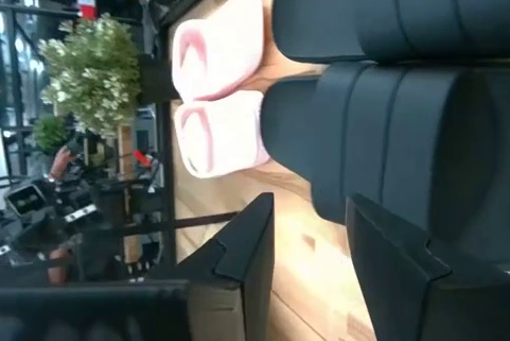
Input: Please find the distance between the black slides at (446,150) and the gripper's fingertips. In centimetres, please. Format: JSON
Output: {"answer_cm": 7.0}
